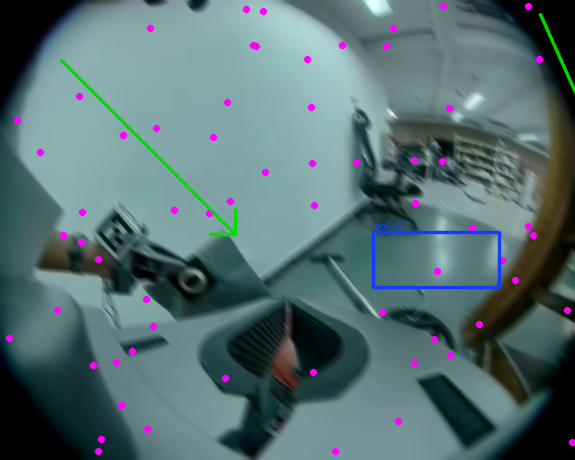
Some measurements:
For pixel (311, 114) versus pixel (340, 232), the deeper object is pixel (340, 232).
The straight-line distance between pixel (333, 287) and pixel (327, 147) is 100.1 cm.
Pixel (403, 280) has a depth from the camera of 73.3 cm.
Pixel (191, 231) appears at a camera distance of 51.0 cm.
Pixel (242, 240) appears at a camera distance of 69.5 cm.
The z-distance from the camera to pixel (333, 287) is 81.3 cm.
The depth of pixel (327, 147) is 91.7 cm.
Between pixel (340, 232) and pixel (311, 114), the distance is 106.3 cm.
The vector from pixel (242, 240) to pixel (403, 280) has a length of 105.7 cm.
